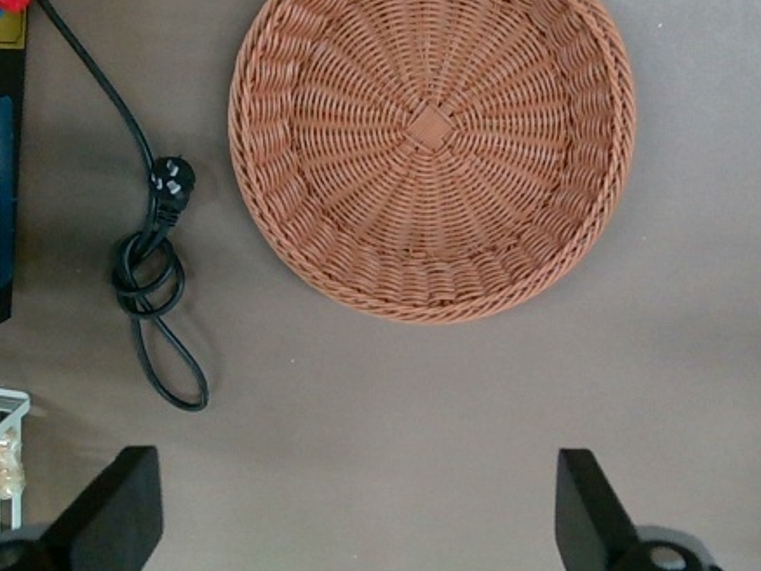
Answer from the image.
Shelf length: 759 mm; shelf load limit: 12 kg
Query: In the gripper's own coordinates, how far up or down is the basket at pixel x=432, y=114 from its approach axis? Reply in plain English.
Result: Aligning the fingers with the basket at pixel x=432, y=114, as seen in the wrist camera, takes a vertical move of 9.0 centimeters up.
Query: Exercise: find the lateral displacement from the fingertips to the basket at pixel x=432, y=114. Reply in plain English.
Result: To line the gripper up with the basket at pixel x=432, y=114, it needs to move 2.9 centimeters to the right.
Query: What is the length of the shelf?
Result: The shelf is 759 mm long.
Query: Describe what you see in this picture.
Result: A round woven basket and a looped black cable with a plug are on a plain grey surface, with parts of other objects at the left edge and two dark gripper fingers at the bottom.
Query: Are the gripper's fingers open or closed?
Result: Wide open
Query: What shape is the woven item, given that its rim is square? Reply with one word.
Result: Round
